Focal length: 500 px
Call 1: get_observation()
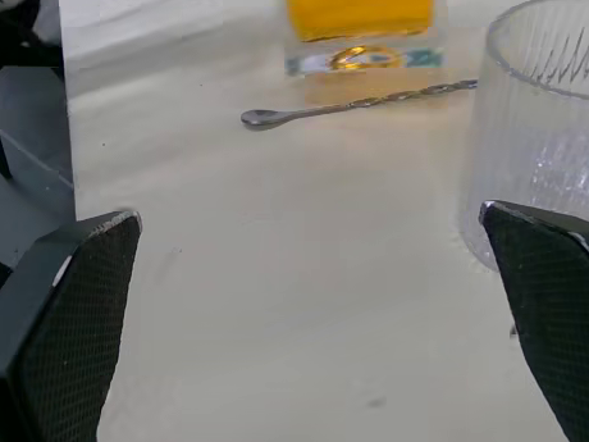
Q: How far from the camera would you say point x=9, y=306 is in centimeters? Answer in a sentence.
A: The range from the camera to point x=9, y=306 is 6.2 centimetres.
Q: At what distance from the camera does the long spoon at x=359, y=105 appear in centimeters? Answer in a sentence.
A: The depth at the long spoon at x=359, y=105 is 29.9 centimetres.
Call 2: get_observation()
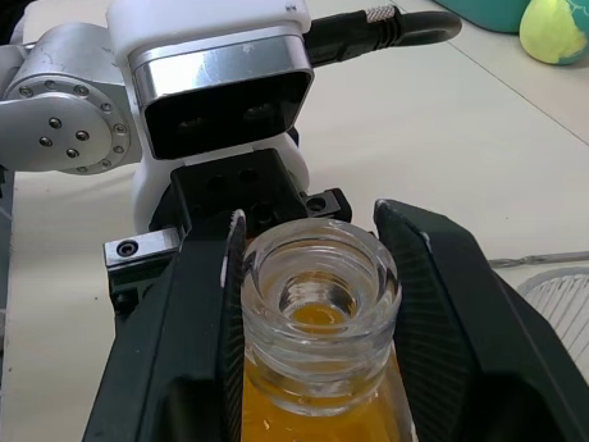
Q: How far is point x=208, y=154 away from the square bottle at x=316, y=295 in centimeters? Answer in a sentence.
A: The segment joining point x=208, y=154 and the square bottle at x=316, y=295 has a length of 7.2 centimetres.
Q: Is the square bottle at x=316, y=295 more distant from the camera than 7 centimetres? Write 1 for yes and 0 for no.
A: 1
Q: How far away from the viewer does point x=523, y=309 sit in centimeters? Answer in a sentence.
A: The distance between the camera and point x=523, y=309 comes out to 6.8 centimetres.
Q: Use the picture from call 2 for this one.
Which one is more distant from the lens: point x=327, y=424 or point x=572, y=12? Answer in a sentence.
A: Of the two, point x=327, y=424 and point x=572, y=12, the farther is point x=572, y=12.
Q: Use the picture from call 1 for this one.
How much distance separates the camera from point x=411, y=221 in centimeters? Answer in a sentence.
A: The estimated depth of point x=411, y=221 from the camera is 24.0 centimetres.
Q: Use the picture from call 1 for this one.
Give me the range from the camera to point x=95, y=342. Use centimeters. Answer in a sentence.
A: Point x=95, y=342 sits 7.7 centimetres from the camera.
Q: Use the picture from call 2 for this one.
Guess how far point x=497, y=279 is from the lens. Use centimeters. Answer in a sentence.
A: The z-distance from the camera to point x=497, y=279 is 7.1 centimetres.
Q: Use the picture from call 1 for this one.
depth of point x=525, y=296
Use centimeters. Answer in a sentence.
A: The depth of point x=525, y=296 is 9.1 centimetres.
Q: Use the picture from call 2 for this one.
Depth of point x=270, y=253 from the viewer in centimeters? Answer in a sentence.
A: From where the picture was taken, point x=270, y=253 is about 9.3 centimetres away.
